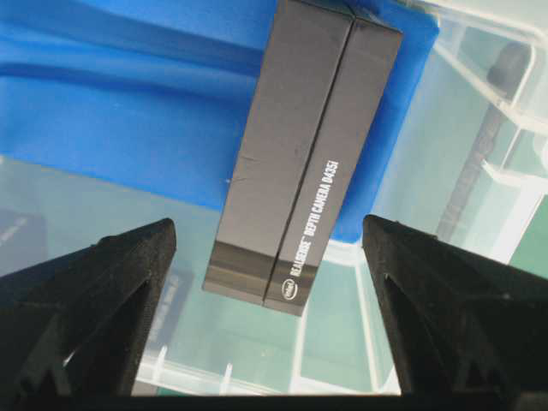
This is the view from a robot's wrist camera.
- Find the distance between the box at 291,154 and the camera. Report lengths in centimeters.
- 24.4 centimeters
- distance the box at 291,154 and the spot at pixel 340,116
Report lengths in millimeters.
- 27 millimeters
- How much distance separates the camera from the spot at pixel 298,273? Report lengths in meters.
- 0.269 meters
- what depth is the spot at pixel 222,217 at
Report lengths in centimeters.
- 26.1 centimeters
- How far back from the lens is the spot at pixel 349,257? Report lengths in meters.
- 0.374 meters
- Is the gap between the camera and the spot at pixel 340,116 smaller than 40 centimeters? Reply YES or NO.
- YES
